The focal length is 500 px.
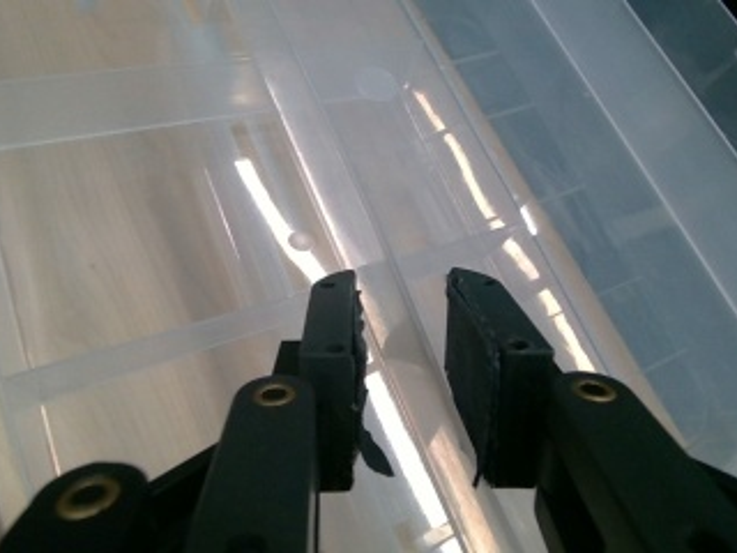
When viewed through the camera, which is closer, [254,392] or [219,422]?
[254,392]

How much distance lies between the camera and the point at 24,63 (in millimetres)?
300

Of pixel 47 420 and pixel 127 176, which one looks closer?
pixel 47 420

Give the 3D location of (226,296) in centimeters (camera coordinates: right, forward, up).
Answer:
(-7.9, 27.8, -1.1)

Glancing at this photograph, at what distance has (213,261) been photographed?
284 mm

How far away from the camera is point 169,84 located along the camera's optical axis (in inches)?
12.74

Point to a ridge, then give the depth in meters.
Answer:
[397,351], 0.293 meters

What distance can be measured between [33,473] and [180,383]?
0.072 m

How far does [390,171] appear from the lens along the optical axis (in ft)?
1.122

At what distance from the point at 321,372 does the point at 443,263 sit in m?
0.255

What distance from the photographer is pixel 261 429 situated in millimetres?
63

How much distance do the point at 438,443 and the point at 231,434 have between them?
23.8 cm

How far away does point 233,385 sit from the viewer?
0.856ft

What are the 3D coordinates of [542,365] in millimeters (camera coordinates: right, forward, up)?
(26, 74, -13)

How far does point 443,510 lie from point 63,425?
0.641ft

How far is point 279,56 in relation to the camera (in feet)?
1.168

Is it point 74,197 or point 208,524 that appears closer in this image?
point 208,524

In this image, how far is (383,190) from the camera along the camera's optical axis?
335 millimetres
